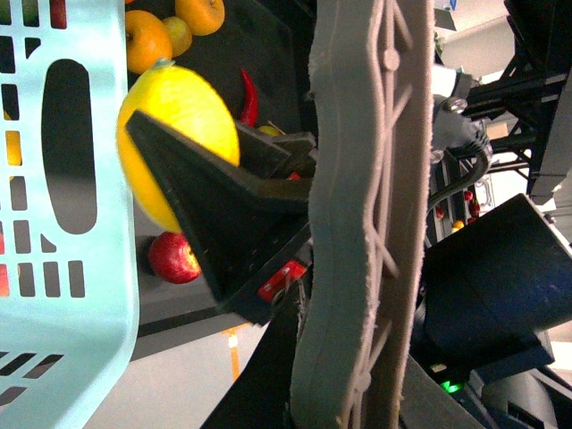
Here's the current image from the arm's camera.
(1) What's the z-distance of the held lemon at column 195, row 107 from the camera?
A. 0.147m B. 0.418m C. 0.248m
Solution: A.
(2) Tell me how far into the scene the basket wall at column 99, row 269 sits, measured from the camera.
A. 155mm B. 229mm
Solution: B.
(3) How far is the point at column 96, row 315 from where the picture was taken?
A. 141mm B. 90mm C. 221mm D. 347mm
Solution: C.
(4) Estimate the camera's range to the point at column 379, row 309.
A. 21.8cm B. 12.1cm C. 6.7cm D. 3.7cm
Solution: C.
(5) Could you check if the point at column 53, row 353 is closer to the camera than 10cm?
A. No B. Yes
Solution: A.
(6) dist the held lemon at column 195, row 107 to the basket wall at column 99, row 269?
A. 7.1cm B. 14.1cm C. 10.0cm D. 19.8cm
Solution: B.
